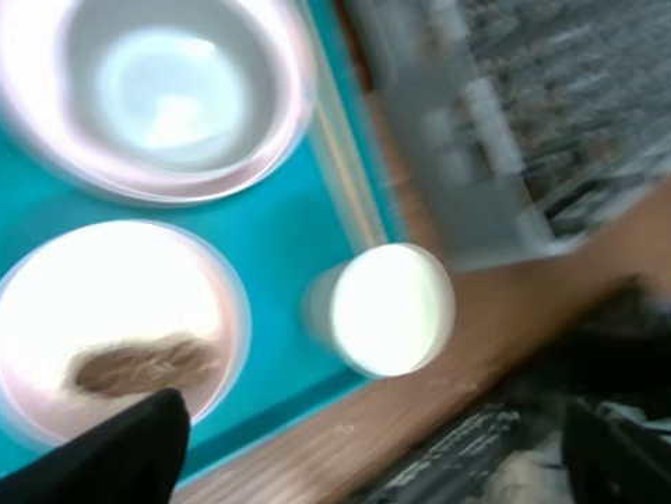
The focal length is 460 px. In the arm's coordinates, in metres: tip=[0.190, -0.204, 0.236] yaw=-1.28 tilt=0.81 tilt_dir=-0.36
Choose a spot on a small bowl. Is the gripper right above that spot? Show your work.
Small bowl: pixel (154, 90)
Going straight down, the gripper lands at: (183, 352)
Error right in the image ≈ -0.029 m
Error up in the image ≈ 0.169 m
Image right, in the arm's axes = (cos(yaw), sin(yaw)) = (cos(-1.28), sin(-1.28)) = (0.287, -0.958)
Image up, in the arm's axes = (-sin(yaw), cos(yaw)) = (0.958, 0.287)
Move = error right × image right + error up × image up = -0.029 × (0.287, -0.958) + 0.169 × (0.958, 0.287) = (0.154, 0.076) m
New position = tip + move = (0.190, -0.204) + (0.154, 0.076) = (0.344, -0.128) m
Distance to move = √(0.154² + 0.076²) = 0.172 m
Lined up (within 0.02 m)? 0.172 ≥ 0.02, so no
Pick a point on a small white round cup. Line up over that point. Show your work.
Small white round cup: pixel (380, 308)
Going straight down, the gripper lands at: (183, 352)
Error right in the image ≈ 0.110 m
Error up in the image ≈ 0.029 m
Image right, in the arm's axes = (cos(yaw), sin(yaw)) = (cos(-1.28), sin(-1.28)) = (0.287, -0.958)
Image up, in the arm's axes = (-sin(yaw), cos(yaw)) = (0.958, 0.287)
Move = error right × image right + error up × image up = 0.110 × (0.287, -0.958) + 0.029 × (0.958, 0.287) = (0.059, -0.097) m
New position = tip + move = (0.190, -0.204) + (0.059, -0.097) = (0.249, -0.301) m
Distance to move = √(0.059² + (-0.097)²) = 0.114 m
Lined up before moving (within 0.02 m)? 0.114 ≥ 0.02, so no
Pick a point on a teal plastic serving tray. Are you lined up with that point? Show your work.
Teal plastic serving tray: pixel (294, 226)
Going straight down, the gripper lands at: (183, 352)
Error right in the image ≈ 0.076 m
Error up in the image ≈ 0.092 m
Image right, in the arm's axes = (cos(yaw), sin(yaw)) = (cos(-1.28), sin(-1.28)) = (0.287, -0.958)
Image up, in the arm's axes = (-sin(yaw), cos(yaw)) = (0.958, 0.287)
Move = error right × image right + error up × image up = 0.076 × (0.287, -0.958) + 0.092 × (0.958, 0.287) = (0.110, -0.046) m
New position = tip + move = (0.190, -0.204) + (0.110, -0.046) = (0.300, -0.250) m
Distance to move = √(0.110² + (-0.046)²) = 0.119 m
Lined up (within 0.02 m)? 0.119 ≥ 0.02, so no
